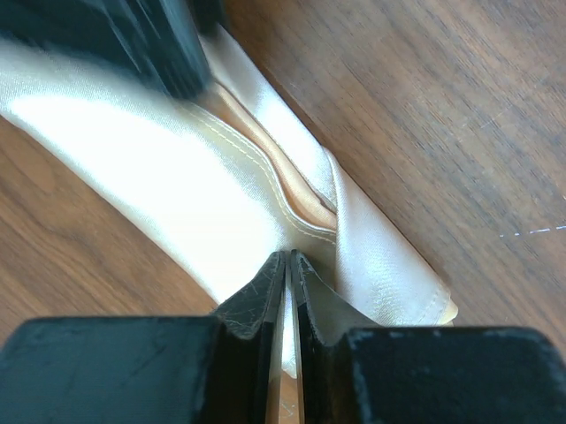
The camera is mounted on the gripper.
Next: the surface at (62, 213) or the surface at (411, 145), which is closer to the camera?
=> the surface at (411, 145)
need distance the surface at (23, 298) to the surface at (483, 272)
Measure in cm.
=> roughly 24.6 centimetres
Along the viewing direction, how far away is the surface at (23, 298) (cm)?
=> roughly 20.3 centimetres
